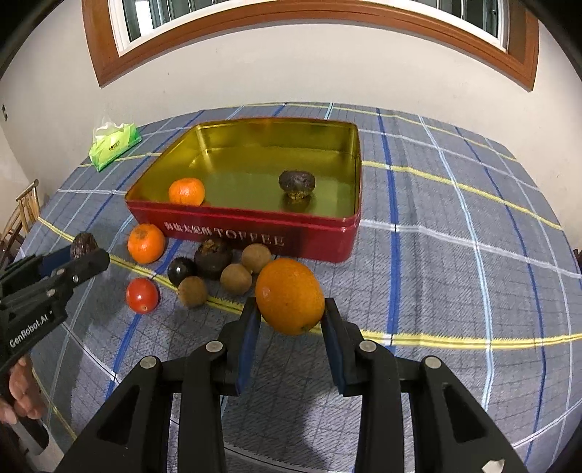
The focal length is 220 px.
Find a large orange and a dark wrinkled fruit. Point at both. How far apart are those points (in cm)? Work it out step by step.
Large orange: at (287, 291), depth ≈ 10.1 cm
Dark wrinkled fruit: at (298, 184), depth ≈ 21.1 cm
Difference across the image ≈ 8.1 cm
Depth difference = 21.1 − 10.1 = 11.0 cm
Total distance = √(difference across the image² + depth difference²) = √(8.1² + 11.0²) = 13.7 cm
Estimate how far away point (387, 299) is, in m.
0.161
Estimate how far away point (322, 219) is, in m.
0.149
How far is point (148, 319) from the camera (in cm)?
16.0
